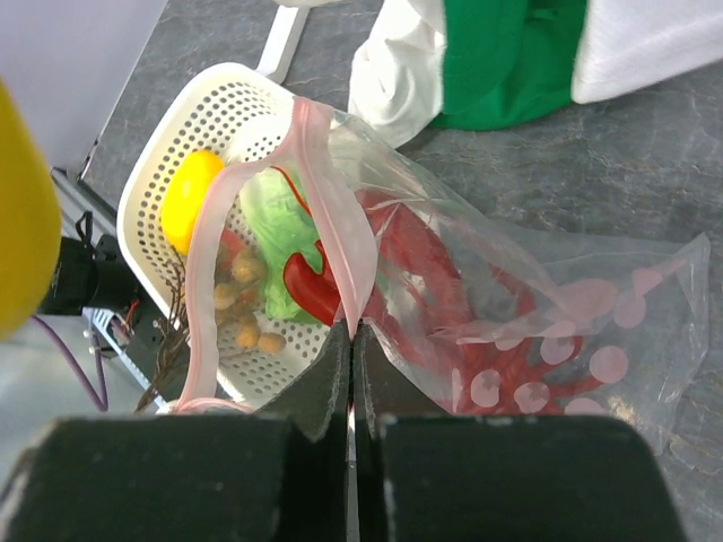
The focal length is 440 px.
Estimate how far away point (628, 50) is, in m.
0.132
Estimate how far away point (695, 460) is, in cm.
30.0
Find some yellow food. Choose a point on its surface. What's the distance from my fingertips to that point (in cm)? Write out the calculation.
Where the fingertips would meet: pixel (353, 334), depth ≈ 14.9 cm
Yellow food: pixel (189, 185), depth ≈ 49.1 cm
Ahead = object depth - fingertip depth = 49.1 - 14.9 = 34.2 cm
Right of the fingertips ≈ -18.8 cm
Down from the fingertips ≈ -11.7 cm
Distance = √(ahead² + right² + down²) = √(34.2² + (-18.8)² + (-11.7)²) = 40.7 cm
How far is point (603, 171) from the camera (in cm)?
35.4
